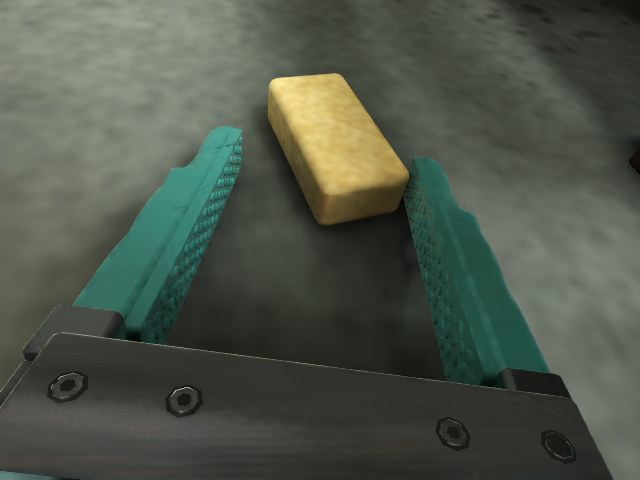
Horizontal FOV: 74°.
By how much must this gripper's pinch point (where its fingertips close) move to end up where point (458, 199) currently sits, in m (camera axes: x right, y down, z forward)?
(0.056, 0.013, 0.013)

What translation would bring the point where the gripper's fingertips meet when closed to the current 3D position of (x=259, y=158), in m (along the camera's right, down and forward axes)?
(-0.028, -0.004, 0.013)

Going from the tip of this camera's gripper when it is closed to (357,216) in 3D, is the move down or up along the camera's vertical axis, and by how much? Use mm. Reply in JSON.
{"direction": "down", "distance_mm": 21}

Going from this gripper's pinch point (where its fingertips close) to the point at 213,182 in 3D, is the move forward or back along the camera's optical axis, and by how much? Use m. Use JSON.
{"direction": "back", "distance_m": 0.041}

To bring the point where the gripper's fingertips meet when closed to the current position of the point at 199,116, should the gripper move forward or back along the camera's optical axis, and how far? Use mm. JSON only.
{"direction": "forward", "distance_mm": 25}

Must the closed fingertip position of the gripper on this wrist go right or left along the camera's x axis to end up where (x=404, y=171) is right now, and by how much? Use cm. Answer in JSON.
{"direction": "right", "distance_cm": 2.8}

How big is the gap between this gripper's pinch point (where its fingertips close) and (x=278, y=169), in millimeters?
22

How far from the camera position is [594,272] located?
163 mm

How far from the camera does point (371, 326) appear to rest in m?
0.136

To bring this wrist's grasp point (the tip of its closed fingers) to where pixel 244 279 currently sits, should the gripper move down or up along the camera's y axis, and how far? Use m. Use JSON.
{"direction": "down", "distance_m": 0.043}

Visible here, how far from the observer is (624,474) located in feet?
0.385

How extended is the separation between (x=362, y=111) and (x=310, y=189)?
0.140 feet

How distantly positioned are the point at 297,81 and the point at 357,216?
0.216 feet

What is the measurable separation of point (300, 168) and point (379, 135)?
3.3cm

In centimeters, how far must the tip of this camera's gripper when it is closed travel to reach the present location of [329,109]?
2.2

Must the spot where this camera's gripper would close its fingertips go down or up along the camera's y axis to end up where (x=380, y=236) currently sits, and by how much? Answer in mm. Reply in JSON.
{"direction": "down", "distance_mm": 29}

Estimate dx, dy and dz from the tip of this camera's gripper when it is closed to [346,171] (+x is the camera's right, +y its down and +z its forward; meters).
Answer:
(0.007, 0.006, -0.018)

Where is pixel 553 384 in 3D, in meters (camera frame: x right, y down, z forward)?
(0.044, 0.027, 0.079)

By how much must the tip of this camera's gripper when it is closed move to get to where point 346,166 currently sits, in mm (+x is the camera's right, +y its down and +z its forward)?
(7, 4, -17)

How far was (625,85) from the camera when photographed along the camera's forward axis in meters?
0.265
